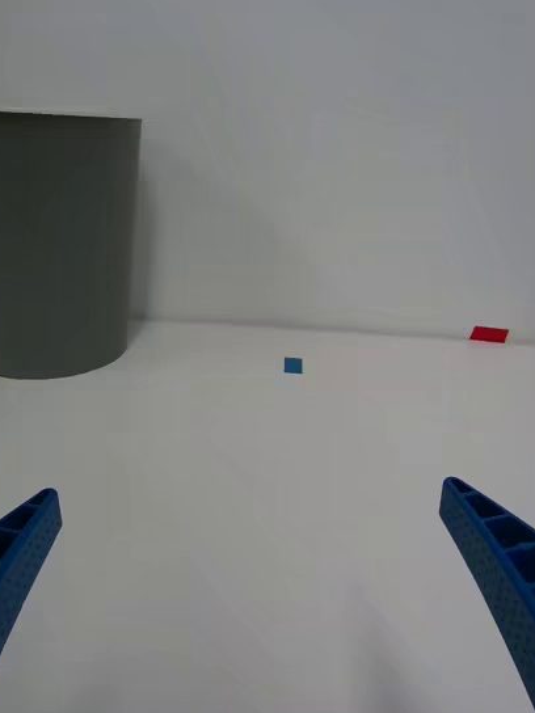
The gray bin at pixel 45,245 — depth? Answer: 16 in.
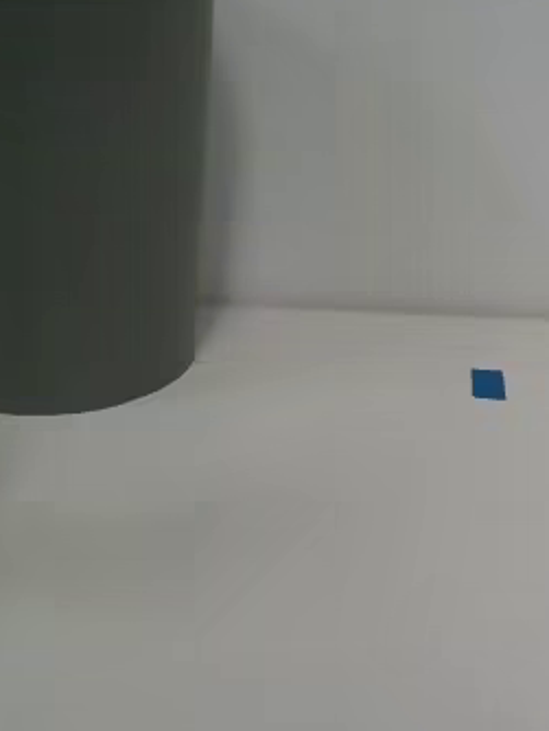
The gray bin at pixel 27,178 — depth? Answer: 16 in.
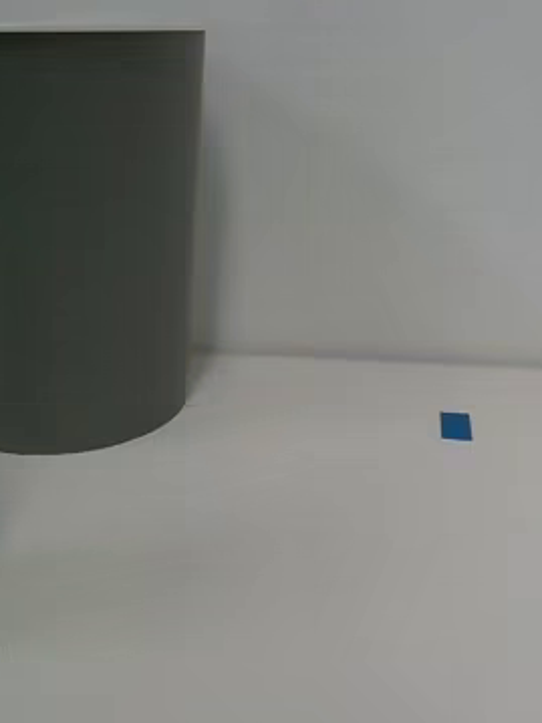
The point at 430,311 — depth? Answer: 23 in.
